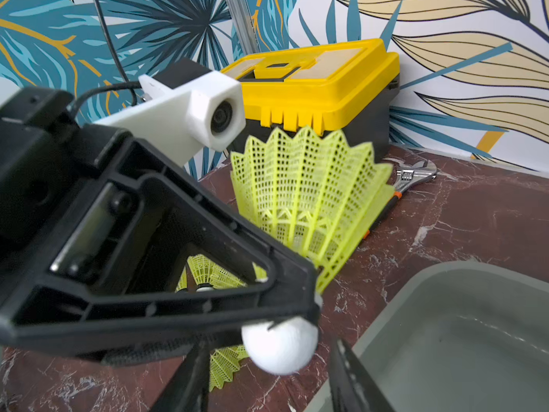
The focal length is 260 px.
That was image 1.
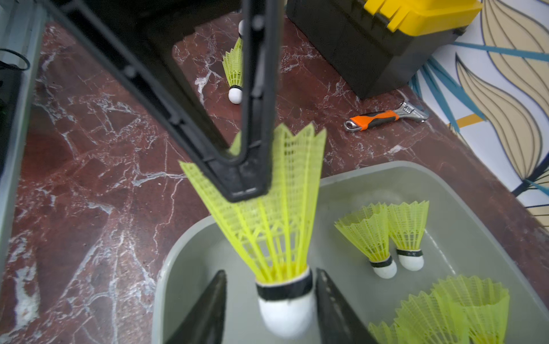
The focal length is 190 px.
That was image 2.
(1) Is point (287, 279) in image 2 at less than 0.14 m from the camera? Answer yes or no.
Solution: Yes
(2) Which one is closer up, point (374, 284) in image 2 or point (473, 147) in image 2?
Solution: Of point (374, 284) in image 2 and point (473, 147) in image 2, the lower depth value goes to point (374, 284) in image 2.
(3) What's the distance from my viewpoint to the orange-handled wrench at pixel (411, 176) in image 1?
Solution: The orange-handled wrench at pixel (411, 176) in image 1 lies at roughly 0.413 m from the camera.
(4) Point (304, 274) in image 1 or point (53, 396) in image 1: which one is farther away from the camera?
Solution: Between point (304, 274) in image 1 and point (53, 396) in image 1, the greater distance from the camera belongs to point (53, 396) in image 1.
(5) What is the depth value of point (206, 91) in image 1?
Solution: The camera's distance to point (206, 91) in image 1 comes out to 0.138 m.
